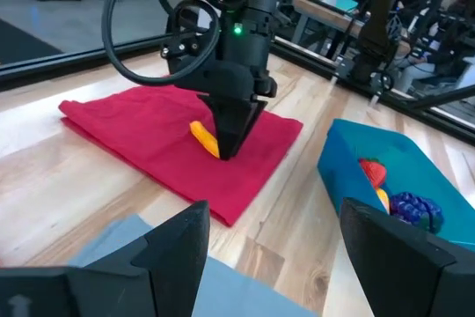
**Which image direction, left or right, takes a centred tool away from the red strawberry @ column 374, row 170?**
left

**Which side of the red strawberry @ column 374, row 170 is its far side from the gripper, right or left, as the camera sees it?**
right

